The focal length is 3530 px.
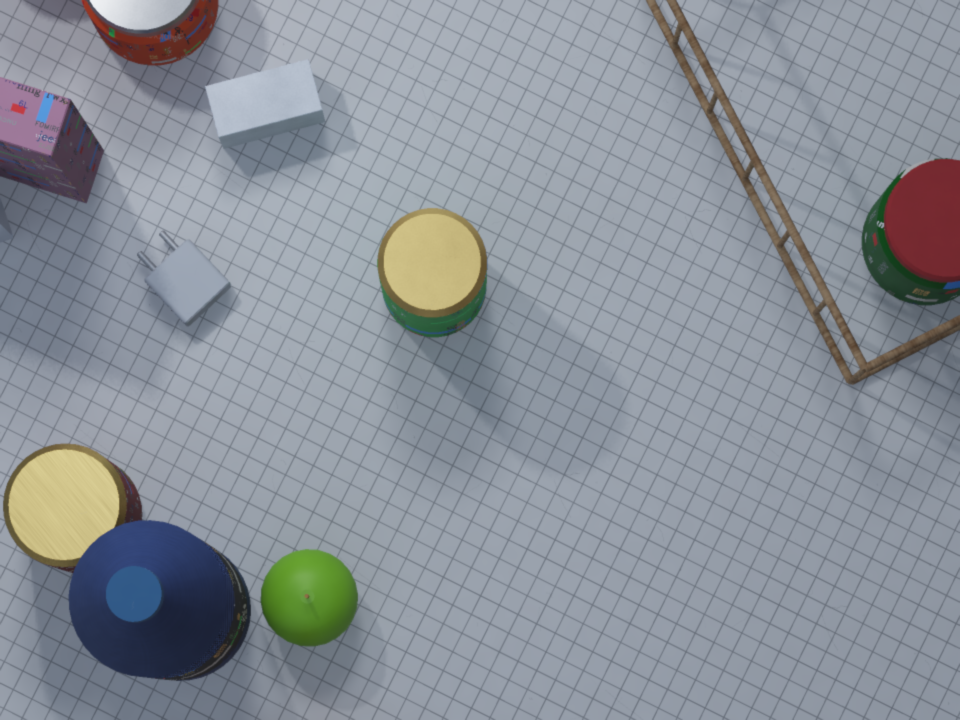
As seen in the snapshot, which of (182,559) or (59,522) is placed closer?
(182,559)

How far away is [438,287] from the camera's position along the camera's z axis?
210.6 cm

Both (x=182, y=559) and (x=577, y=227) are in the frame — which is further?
(x=577, y=227)

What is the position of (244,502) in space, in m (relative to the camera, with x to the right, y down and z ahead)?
(-0.148, 0.089, 2.215)

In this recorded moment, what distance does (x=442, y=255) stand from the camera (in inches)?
82.99

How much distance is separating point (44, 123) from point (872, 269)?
0.531 metres

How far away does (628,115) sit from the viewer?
2240 millimetres

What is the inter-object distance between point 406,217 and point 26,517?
0.948 feet

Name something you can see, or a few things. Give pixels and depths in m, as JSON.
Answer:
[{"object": "can", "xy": [433, 272], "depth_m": 2.107}, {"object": "bottle", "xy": [158, 602], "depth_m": 1.898}]

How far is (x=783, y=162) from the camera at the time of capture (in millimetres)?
2237

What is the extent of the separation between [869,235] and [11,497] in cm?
55.0

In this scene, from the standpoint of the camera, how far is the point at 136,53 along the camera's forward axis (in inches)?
86.58

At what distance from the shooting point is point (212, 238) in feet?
7.322

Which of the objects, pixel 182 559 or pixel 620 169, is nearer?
pixel 182 559

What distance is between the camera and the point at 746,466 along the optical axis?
2.218 m

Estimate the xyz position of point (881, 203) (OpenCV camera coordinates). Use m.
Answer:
(0.244, -0.095, 2.142)

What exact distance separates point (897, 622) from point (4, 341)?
23.17 inches

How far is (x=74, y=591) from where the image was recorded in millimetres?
1970
